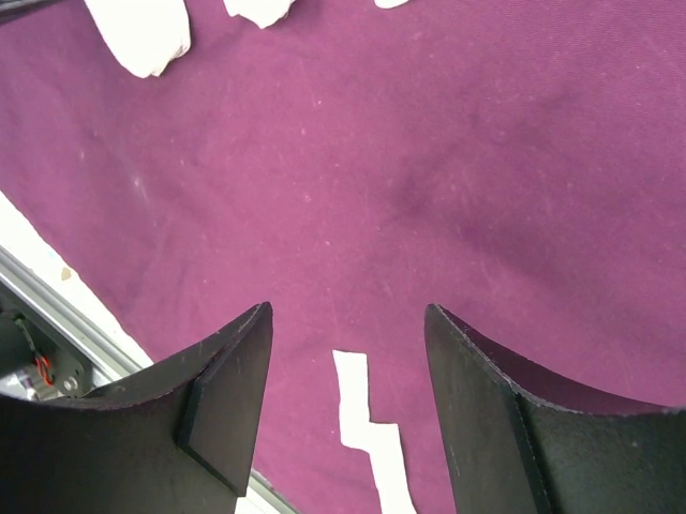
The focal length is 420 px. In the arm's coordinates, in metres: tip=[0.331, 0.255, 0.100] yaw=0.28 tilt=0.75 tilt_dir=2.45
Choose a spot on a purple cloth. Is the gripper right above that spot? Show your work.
Purple cloth: at (356, 163)
Spot straight below the gripper: (425, 258)
Error right in the picture ≈ -0.039 m
Error up in the picture ≈ 0.048 m
Picture right, in the arm's axes = (cos(yaw), sin(yaw)) = (cos(0.28), sin(0.28)) = (0.961, 0.276)
Picture up, in the arm's axes = (-sin(yaw), cos(yaw)) = (-0.276, 0.961)
Move = error right × picture right + error up × picture up = -0.039 × (0.961, 0.276) + 0.048 × (-0.276, 0.961) = (-0.051, 0.035) m
New position = tip + move = (0.331, 0.255) + (-0.051, 0.035) = (0.280, 0.290) m
Distance to move = √((-0.051)² + 0.035²) = 0.062 m
Lined up (within 0.02 m)? 0.062 ≥ 0.02, so no
